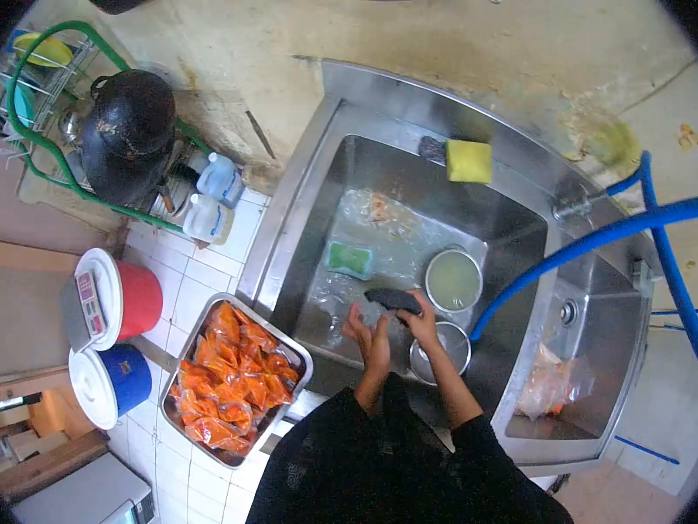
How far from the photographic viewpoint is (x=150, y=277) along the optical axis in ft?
4.325

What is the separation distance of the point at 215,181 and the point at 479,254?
1.093 m

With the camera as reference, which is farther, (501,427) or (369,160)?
(369,160)

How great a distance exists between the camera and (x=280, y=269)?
476 mm

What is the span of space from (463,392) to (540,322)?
24.2 centimetres

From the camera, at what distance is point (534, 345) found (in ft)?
1.499

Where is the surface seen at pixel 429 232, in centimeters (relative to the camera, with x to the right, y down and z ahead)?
(24.2, -9.0, 78.4)

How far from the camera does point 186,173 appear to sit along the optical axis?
3.143ft

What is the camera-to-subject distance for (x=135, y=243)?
1315 millimetres

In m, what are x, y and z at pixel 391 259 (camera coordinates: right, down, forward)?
(0.125, -0.009, 0.780)

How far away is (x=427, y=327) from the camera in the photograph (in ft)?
1.697

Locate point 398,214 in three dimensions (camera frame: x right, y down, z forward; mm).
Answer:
(147, -143, 782)

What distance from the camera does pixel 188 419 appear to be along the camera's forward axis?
0.375 metres

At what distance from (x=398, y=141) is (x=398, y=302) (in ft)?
1.111

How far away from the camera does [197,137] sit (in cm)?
95.4

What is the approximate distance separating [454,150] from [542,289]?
0.348 meters

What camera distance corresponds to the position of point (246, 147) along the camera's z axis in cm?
103.4

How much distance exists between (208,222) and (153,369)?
1.006 meters

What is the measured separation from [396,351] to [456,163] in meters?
0.484

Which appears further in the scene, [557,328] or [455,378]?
[557,328]

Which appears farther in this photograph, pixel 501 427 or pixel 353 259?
pixel 353 259
